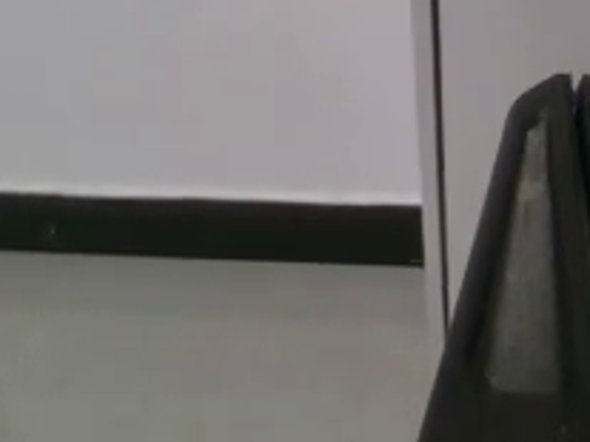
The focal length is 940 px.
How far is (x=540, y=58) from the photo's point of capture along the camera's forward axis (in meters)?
0.458

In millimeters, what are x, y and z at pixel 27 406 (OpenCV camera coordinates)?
(-231, 163, 918)

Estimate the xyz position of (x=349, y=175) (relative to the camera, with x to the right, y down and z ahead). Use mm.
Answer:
(55, -45, 922)

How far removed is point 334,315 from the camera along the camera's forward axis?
933 mm

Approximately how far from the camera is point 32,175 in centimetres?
99.8

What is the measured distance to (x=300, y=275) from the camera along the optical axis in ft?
3.205

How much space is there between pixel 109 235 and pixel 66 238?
46 mm

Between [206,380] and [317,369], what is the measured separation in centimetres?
10.1

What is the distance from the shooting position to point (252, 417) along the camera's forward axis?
2.847 feet

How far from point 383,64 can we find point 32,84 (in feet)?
1.075

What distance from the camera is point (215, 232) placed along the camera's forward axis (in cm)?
98.5

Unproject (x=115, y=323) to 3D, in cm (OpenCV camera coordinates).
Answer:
(-16.6, 9.7, 96.8)

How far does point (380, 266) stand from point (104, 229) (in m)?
0.281

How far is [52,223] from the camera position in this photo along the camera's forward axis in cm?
101.8

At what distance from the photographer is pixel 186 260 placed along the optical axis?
3.326 feet

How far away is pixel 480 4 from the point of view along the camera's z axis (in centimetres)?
44.4
